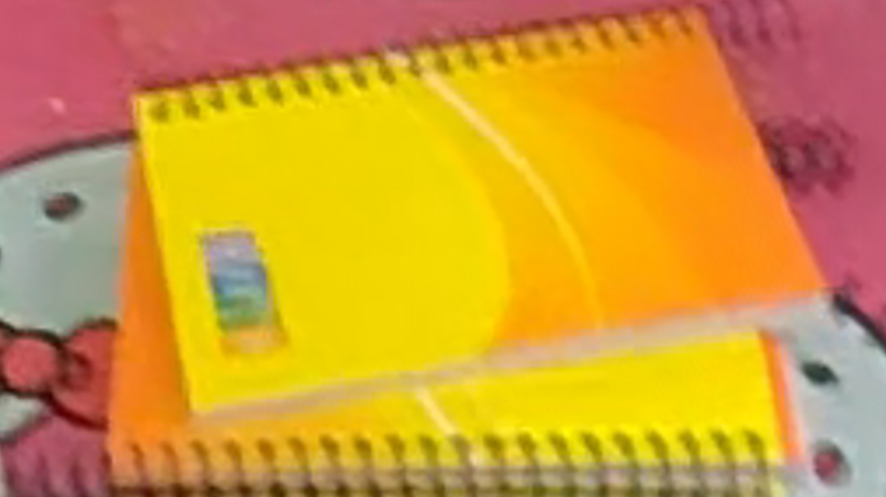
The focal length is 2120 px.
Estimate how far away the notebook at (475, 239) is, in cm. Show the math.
Edges: (158, 261), (762, 144)
Real size ≈ 13.0 cm
Size in the image = √((762 - 158)² + (261 - 144)²) = 615 px
Depth = focal length × real size / size in the image = 2120 × 13.0 / 615 = 44.8 cm
